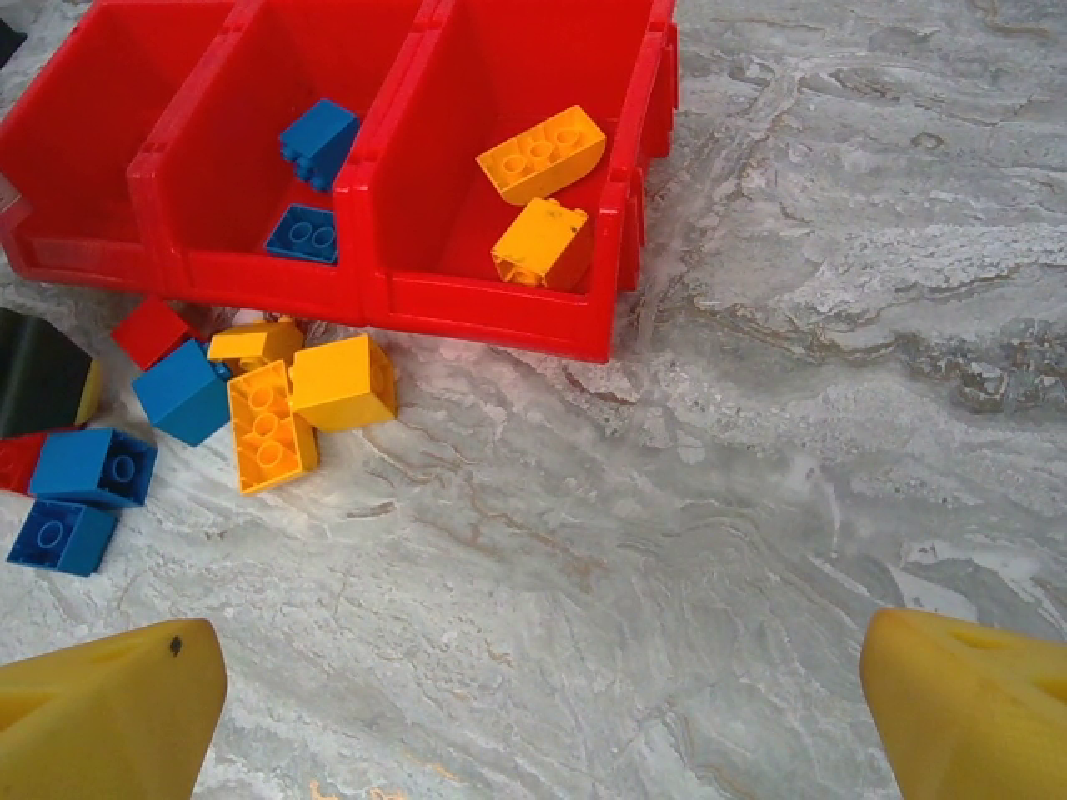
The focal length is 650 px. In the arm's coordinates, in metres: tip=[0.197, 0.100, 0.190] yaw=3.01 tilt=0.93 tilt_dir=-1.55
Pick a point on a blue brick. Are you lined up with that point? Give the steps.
Blue brick: pixel (97, 467)
Going straight down, the gripper lands at: (637, 700)
Offset right in the image ~ -0.245 m
Offset up in the image ~ 0.106 m
Image right, in the arm's axes = (cos(yaw), sin(yaw)) = (cos(3.01), sin(3.01)) = (-0.991, 0.131)
Image up, in the arm's axes = (-sin(yaw), cos(yaw)) = (-0.131, -0.991)
Move = offset right * image right + offset up * image up = -0.245 * (-0.991, 0.131) + 0.106 * (-0.131, -0.991) = (0.229, -0.137) m
New position = tip + move = (0.197, 0.100) + (0.229, -0.137) = (0.426, -0.037) m
Distance to move = sqrt(0.229**2 + (-0.137)**2) = 0.267 m
Lined up (within 0.02 m)? 0.267 >= 0.02, so no
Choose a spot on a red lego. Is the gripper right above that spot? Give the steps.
Red lego: pixel (154, 332)
Going straight down, the gripper lands at: (637, 700)
Offset right in the image ~ -0.233 m
Offset up in the image ~ 0.179 m
Image right, in the arm's axes = (cos(yaw), sin(yaw)) = (cos(3.01), sin(3.01)) = (-0.991, 0.131)
Image up, in the arm's axes = (-sin(yaw), cos(yaw)) = (-0.131, -0.991)
Move = offset right * image right + offset up * image up = -0.233 * (-0.991, 0.131) + 0.179 * (-0.131, -0.991) = (0.207, -0.208) m
New position = tip + move = (0.197, 0.100) + (0.207, -0.208) = (0.404, -0.108) m
Distance to move = sqrt(0.207**2 + (-0.208)**2) = 0.293 m
Lined up (within 0.02 m)? 0.293 >= 0.02, so no
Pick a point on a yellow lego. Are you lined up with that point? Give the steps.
Yellow lego: pixel (554, 154)
Going straight down, the gripper lands at: (637, 700)
Offset right in the image ~ -0.018 m
Offset up in the image ~ 0.261 m
Image right, in the arm's axes = (cos(yaw), sin(yaw)) = (cos(3.01), sin(3.01)) = (-0.991, 0.131)
Image up, in the arm's axes = (-sin(yaw), cos(yaw)) = (-0.131, -0.991)
Move = offset right * image right + offset up * image up = -0.018 * (-0.991, 0.131) + 0.261 * (-0.131, -0.991) = (-0.016, -0.261) m
New position = tip + move = (0.197, 0.100) + (-0.016, -0.261) = (0.181, -0.161) m
Distance to move = sqrt((-0.016)**2 + (-0.261)**2) = 0.261 m
Lined up (within 0.02 m)? 0.261 >= 0.02, so no
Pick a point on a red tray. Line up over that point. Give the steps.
Red tray: pixel (442, 79)
Going straight down, the gripper lands at: (637, 700)
Offset right in the image ~ -0.067 m
Offset up in the image ~ 0.282 m
Image right, in the arm's axes = (cos(yaw), sin(yaw)) = (cos(3.01), sin(3.01)) = (-0.991, 0.131)
Image up, in the arm's axes = (-sin(yaw), cos(yaw)) = (-0.131, -0.991)
Move = offset right * image right + offset up * image up = -0.067 * (-0.991, 0.131) + 0.282 * (-0.131, -0.991) = (0.029, -0.288) m
New position = tip + move = (0.197, 0.100) + (0.029, -0.288) = (0.226, -0.188) m
Distance to move = sqrt(0.029**2 + (-0.288)**2) = 0.289 m
Lined up before the move (within 0.02 m)? 0.289 >= 0.02, so no
